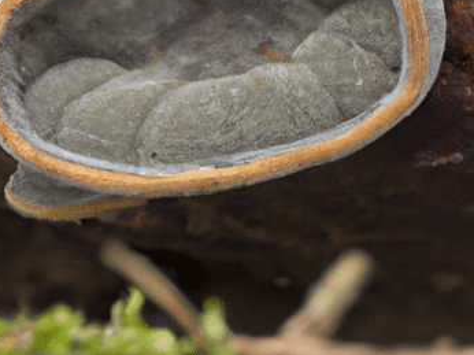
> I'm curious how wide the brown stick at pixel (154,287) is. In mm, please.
3 mm.
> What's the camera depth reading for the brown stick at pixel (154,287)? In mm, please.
99 mm.
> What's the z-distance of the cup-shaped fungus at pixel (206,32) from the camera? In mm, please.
140 mm.
